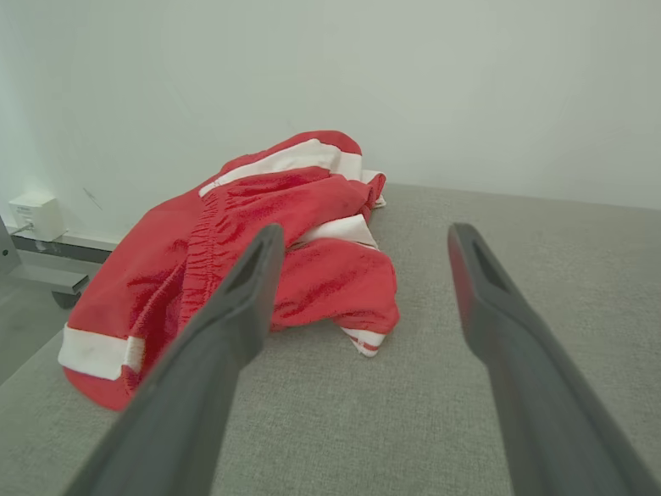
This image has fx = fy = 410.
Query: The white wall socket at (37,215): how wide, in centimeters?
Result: 9.7 centimeters
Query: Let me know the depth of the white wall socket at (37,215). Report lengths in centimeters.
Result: 84.2 centimeters
